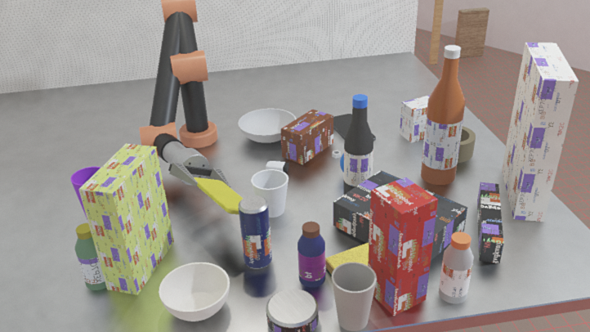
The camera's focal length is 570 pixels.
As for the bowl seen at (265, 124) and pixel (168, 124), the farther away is the bowl seen at (265, 124).
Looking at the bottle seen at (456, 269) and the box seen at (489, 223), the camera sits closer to the bottle.
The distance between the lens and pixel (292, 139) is 1.34 meters.
